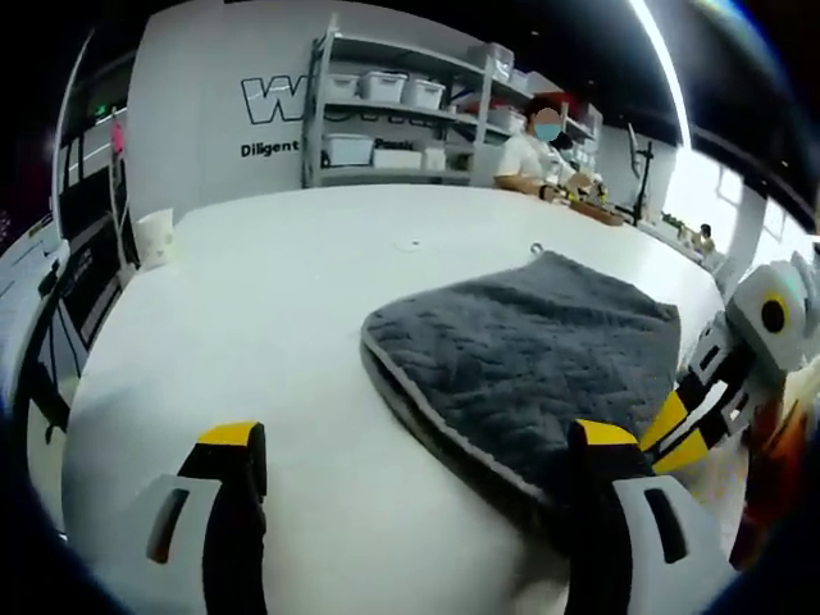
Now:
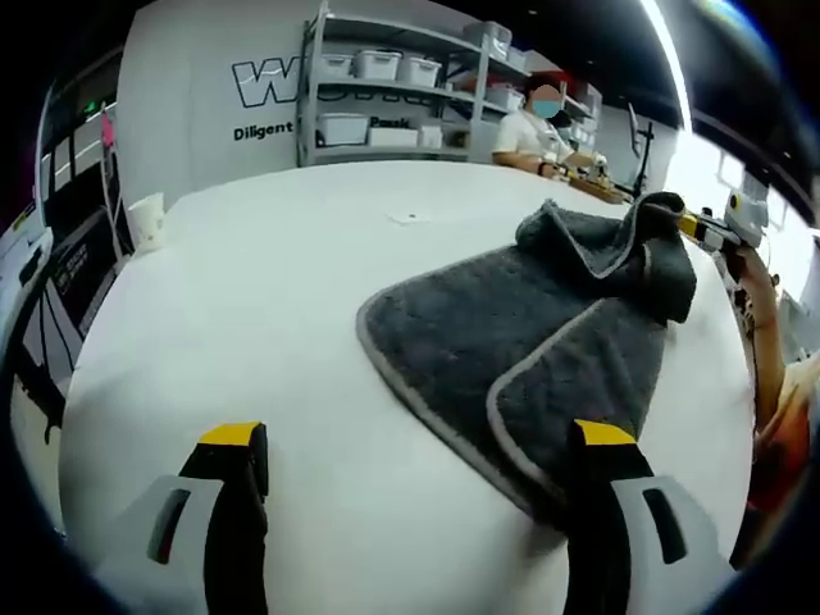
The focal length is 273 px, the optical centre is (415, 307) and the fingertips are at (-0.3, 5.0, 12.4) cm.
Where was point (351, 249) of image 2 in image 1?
[356, 270]
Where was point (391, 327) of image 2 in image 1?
[393, 340]
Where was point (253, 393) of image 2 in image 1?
[255, 405]
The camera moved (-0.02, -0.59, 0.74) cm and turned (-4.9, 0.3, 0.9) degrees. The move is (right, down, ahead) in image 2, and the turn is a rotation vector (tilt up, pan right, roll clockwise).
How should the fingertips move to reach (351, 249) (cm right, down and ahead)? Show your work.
In image 1: (356, 270)
Lens distortion: small
Without the rotation = (356, 270) rotated by (4.9, -0.3, -0.9) degrees = (353, 247)
Shift in x = 353 - 351 = 2 px, too small to triangulate
Depth ≈ 29.1 cm
Right of the camera ≈ -7.0 cm
Down from the camera ≈ -6.5 cm
From the fingertips = (right, down, depth) - fingertips = (-7.0, -6.5, 29.1) - (-0.3, 5.0, 12.4) = (-6.7, -11.5, 16.7) cm
Between the fingers? no
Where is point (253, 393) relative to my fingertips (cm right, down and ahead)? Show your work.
In image 1: (255, 405)
Lens distortion: too large to triangulate
Depth ≈ 13.8 cm
Right of the camera ≈ -9.8 cm
Down from the camera ≈ 5.2 cm
From the fingertips = (right, down, depth) - fingertips = (-9.8, 5.2, 13.8) - (-0.3, 5.0, 12.4) = (-9.5, 0.2, 1.4) cm
Between the fingers? no
